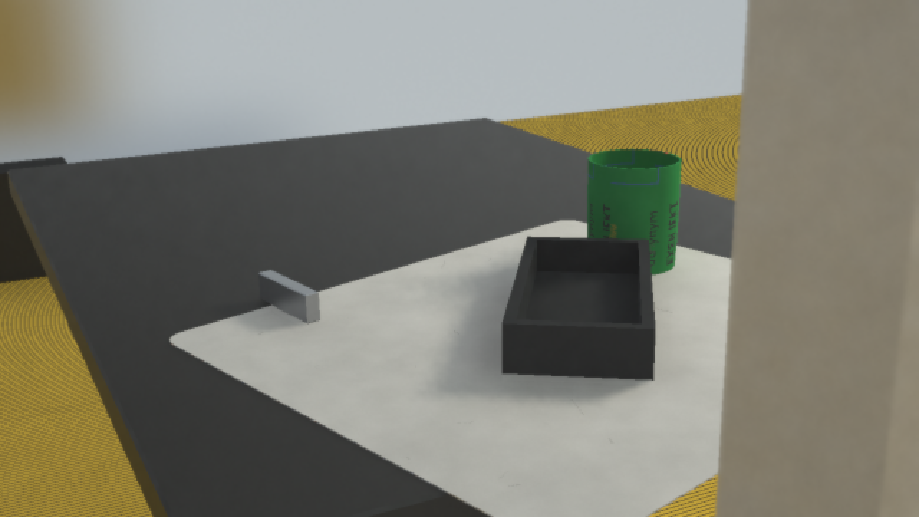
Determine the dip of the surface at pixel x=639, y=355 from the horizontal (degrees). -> About 90°
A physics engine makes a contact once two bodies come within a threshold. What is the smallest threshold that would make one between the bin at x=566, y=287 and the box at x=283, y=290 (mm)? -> About 135 millimeters
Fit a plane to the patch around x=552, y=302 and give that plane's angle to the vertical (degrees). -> About 90°
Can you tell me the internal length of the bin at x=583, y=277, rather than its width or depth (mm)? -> About 167 millimeters
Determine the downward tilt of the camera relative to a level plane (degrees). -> About 18°
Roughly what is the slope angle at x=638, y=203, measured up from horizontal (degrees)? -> About 90°
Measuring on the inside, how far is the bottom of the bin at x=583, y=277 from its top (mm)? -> About 25 millimeters
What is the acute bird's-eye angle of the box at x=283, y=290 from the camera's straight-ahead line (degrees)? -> About 39°
